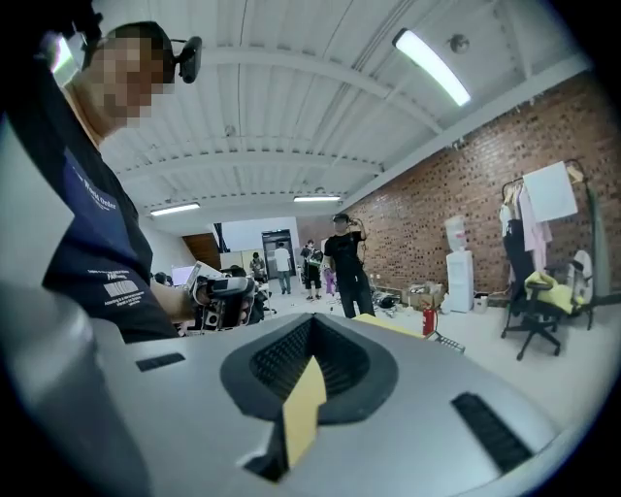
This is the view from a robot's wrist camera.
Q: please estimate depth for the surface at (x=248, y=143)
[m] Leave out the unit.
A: 1.841
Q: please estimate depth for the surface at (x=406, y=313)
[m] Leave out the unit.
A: 1.970
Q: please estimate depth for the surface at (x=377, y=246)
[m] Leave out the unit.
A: 3.370
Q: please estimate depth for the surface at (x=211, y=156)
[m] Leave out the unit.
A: 1.812
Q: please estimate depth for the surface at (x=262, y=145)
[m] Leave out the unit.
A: 1.954
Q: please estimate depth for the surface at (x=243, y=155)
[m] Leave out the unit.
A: 1.986
